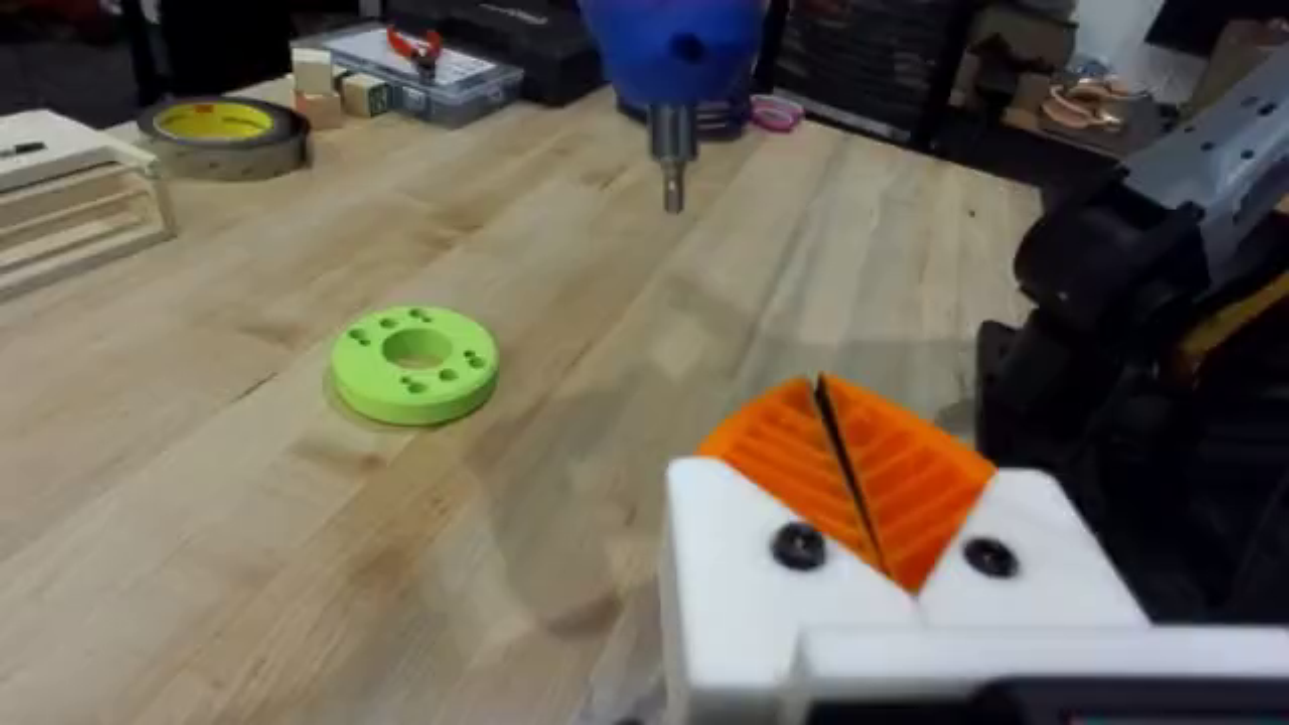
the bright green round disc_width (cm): 8.6
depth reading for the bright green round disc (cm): 42.3
